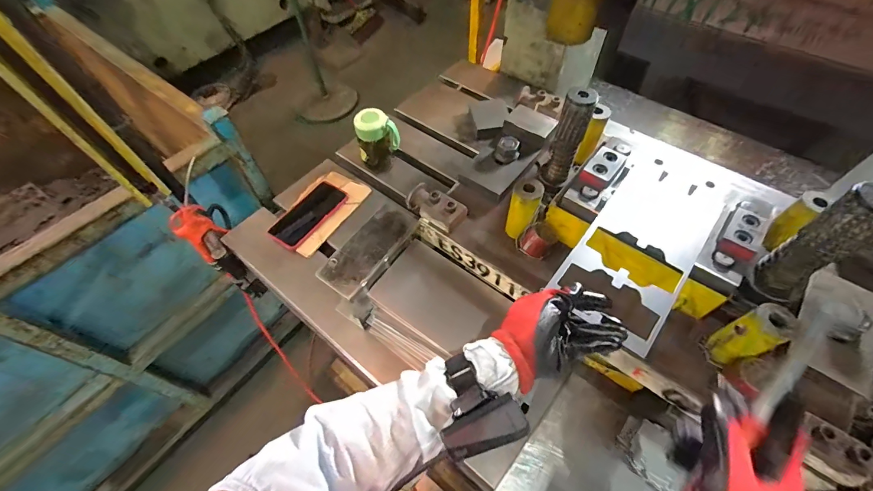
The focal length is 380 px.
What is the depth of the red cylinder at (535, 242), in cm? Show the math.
Edge pixels: (550, 225), (525, 254)
Actual span ≈ 5.5 cm
Apparent span = sqrt((550 - 525)^2 + (254 - 225)^2) = 38 px
Distance from the camera = focal length * actual span / apparent span = 380 * 5.5 / 38 = 55.0 cm
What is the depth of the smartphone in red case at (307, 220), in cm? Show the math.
Edge pixels: (335, 187), (280, 242)
Actual span ≈ 15.8 cm
Apparent span = sqrt((335 - 280)^2 + (242 - 187)^2) = 78 px
Distance from the camera = focal length * actual span / apparent span = 380 * 15.8 / 78 = 77.0 cm
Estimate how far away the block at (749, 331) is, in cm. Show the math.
Edge pixels: (707, 359), (791, 313)
Actual span ≈ 10.8 cm
Apparent span = sqrt((791 - 707)^2 + (359 - 313)^2) = 96 px
Distance from the camera = focal length * actual span / apparent span = 380 * 10.8 / 96 = 42.8 cm
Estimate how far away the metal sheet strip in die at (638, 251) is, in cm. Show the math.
Edge pixels: (711, 173), (626, 349)
Actual span ≈ 24.5 cm
Apparent span = sqrt((711 - 626)^2 + (349 - 173)^2) = 195 px
Distance from the camera = focal length * actual span / apparent span = 380 * 24.5 / 195 = 47.7 cm
